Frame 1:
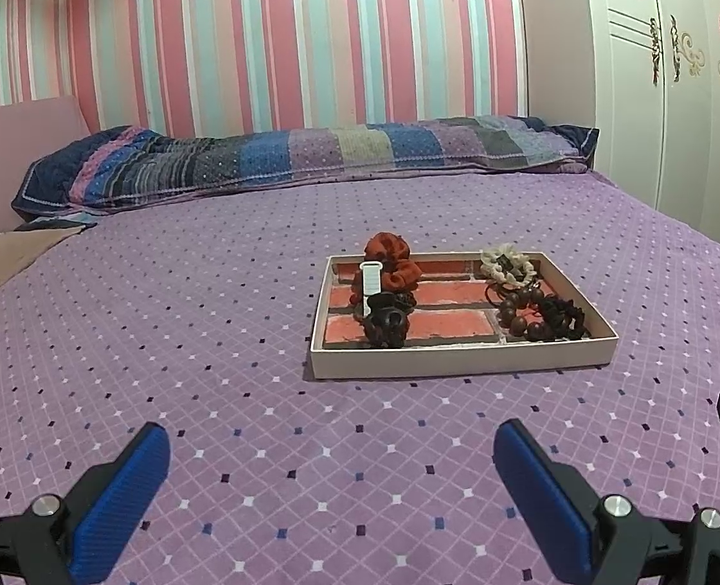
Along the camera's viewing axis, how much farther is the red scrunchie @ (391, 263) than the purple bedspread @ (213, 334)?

8.6 cm

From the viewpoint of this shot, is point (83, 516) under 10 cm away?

yes

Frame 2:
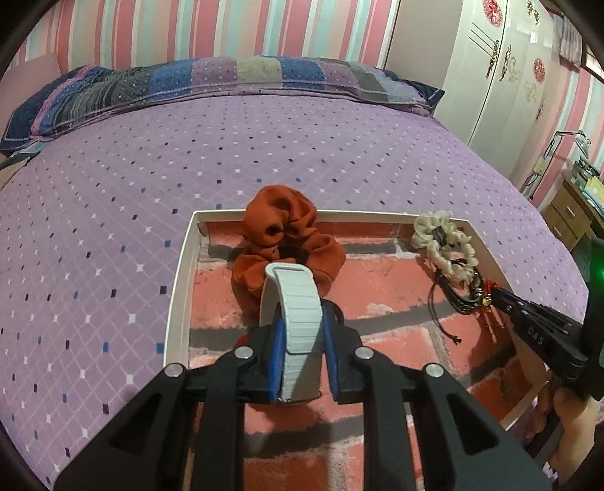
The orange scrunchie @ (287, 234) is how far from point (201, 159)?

22.5 cm

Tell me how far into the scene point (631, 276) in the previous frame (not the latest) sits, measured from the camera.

55.0 cm

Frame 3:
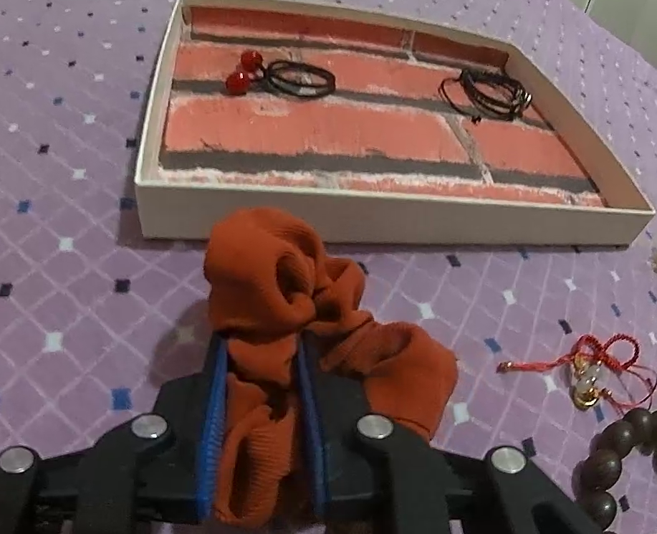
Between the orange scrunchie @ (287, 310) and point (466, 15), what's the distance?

55.6 cm

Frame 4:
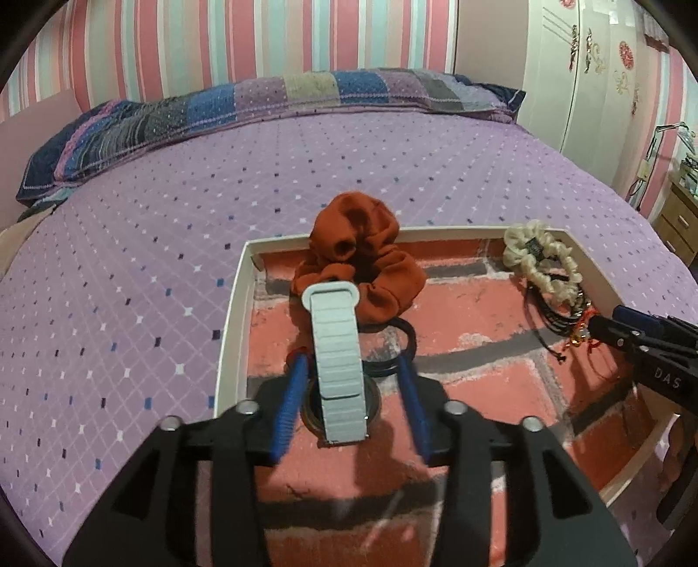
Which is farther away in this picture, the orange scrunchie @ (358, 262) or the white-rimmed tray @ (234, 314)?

the orange scrunchie

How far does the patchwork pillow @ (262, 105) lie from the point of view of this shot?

64.4 cm

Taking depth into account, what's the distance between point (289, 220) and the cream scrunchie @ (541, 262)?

25.6 cm

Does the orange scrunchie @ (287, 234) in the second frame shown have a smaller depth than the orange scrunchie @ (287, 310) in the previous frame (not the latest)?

no

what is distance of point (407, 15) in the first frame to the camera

151.0 cm

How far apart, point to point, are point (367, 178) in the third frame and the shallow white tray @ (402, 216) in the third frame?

5.5 cm

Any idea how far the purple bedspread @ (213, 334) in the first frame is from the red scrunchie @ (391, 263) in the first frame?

25.7 cm

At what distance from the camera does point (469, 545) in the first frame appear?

21.4 cm

